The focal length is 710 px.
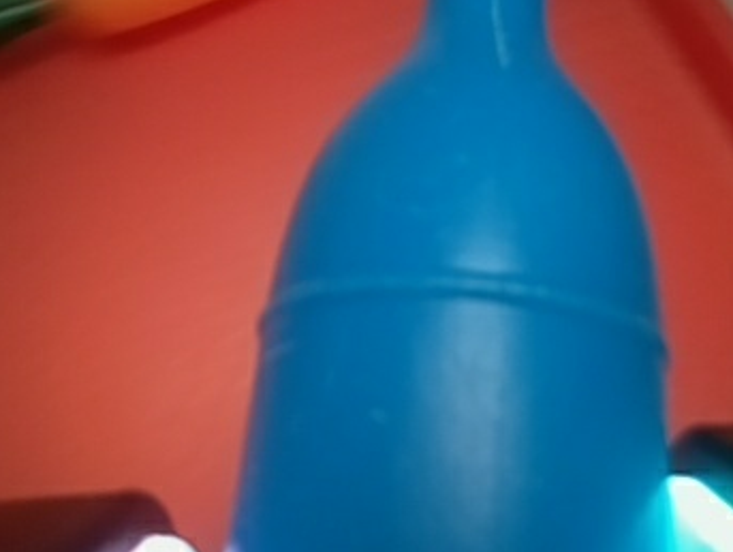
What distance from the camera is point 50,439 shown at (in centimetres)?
18.0

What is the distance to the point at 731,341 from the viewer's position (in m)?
0.193

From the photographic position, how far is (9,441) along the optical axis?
17.9 centimetres

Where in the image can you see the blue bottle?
(456, 373)

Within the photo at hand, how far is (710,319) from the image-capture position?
0.195 metres
